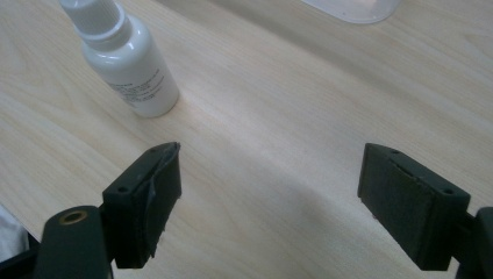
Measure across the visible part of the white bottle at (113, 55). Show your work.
Physical size ≈ 2.8 cm
Edges: (92, 67), (151, 36)
Apparent size = √((151 - 92)² + (67 - 36)²) = 67 px
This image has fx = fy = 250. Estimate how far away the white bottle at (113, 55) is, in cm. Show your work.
Distance = focal length · physical size / apparent size = 250 · 2.8 / 67 = 10.4 cm
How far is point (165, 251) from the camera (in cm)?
12.7
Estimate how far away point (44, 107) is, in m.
0.156
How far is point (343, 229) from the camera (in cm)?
12.9
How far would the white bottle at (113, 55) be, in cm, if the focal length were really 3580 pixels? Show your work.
Distance = focal length · physical size / apparent size = 3580 · 2.8 / 67 = 149.6 cm
